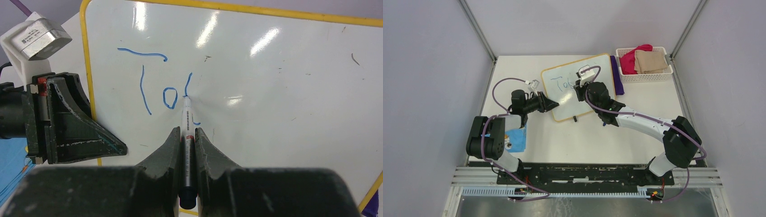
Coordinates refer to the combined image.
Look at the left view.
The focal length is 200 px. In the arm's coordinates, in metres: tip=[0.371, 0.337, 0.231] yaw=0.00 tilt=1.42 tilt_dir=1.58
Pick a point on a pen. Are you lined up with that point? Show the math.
Pen: at (186, 149)
Going straight down, the gripper lands at: (188, 131)
Error right in the image: about 0.000 m
Error up in the image: about -0.023 m
Image right, in the arm's axes = (cos(yaw), sin(yaw)) = (cos(0.00), sin(0.00)) = (1.000, 0.000)
Image up, in the arm's axes = (-sin(yaw), cos(yaw)) = (0.000, 1.000)
Move = error right * image right + error up * image up = 0.000 * (1.000, 0.000) + (-0.023) * (0.000, 1.000) = (0.000, -0.023) m
Target = tip + move = (0.371, 0.337) + (0.000, -0.023) = (0.371, 0.314) m
Distance to move = sqrt(0.000^2 + (-0.023)^2) = 0.023 m
Lined up (within 0.02 m)? 0.023 >= 0.02, so no
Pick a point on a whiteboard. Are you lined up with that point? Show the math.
Whiteboard: at (294, 90)
Going straight down, the gripper lands at: (188, 131)
Error right in the image: about 0.112 m
Error up in the image: about 0.062 m
Image right, in the arm's axes = (cos(yaw), sin(yaw)) = (cos(0.00), sin(0.00)) = (1.000, 0.000)
Image up, in the arm's axes = (-sin(yaw), cos(yaw)) = (0.000, 1.000)
Move = error right * image right + error up * image up = 0.112 * (1.000, 0.000) + 0.062 * (0.000, 1.000) = (0.112, 0.062) m
Target = tip + move = (0.371, 0.337) + (0.112, 0.062) = (0.483, 0.399) m
Distance to move = sqrt(0.112^2 + 0.062^2) = 0.128 m
Lined up (within 0.02 m)? 0.128 >= 0.02, so no
